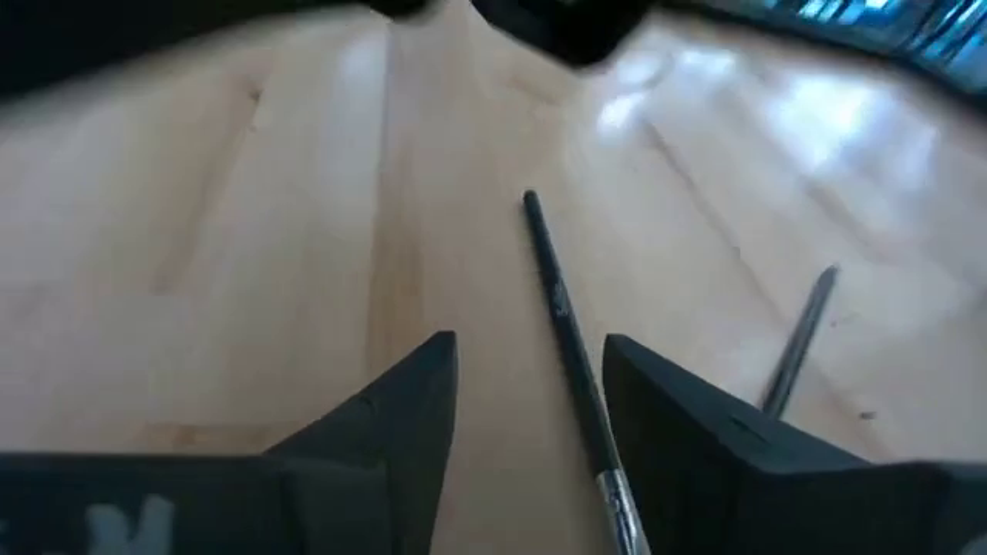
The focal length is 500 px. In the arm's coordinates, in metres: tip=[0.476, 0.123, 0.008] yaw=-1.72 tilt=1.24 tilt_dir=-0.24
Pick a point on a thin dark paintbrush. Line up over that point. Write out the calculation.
Thin dark paintbrush: pixel (554, 301)
Going straight down, the gripper lands at: (518, 404)
Gap right in the picture ≈ 0.011 m
Gap up in the picture ≈ 0.035 m
Picture right, in the arm's axes = (cos(yaw), sin(yaw)) = (cos(-1.72), sin(-1.72)) = (-0.149, -0.989)
Picture up, in the arm's axes = (-sin(yaw), cos(yaw)) = (0.989, -0.149)
Move = gap right * picture right + gap up * picture up = 0.011 * (-0.149, -0.989) + 0.035 * (0.989, -0.149) = (0.033, -0.016) m
New position = tip + move = (0.476, 0.123) + (0.033, -0.016) = (0.509, 0.107) m
Distance to move = sqrt(0.033^2 + (-0.016)^2) = 0.037 m
Lined up already (within 0.02 m)? 0.037 >= 0.02, so no
